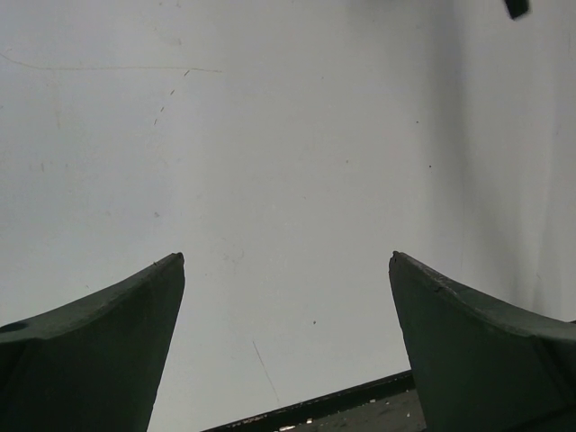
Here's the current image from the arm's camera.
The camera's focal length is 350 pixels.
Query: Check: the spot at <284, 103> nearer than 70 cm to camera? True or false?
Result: True
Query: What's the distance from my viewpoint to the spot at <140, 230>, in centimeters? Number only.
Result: 27.4
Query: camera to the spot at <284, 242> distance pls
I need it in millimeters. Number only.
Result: 321
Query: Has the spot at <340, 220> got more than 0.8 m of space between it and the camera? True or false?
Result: False
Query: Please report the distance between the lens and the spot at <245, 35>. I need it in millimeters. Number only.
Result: 292
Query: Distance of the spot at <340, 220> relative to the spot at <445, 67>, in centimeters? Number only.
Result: 20.5
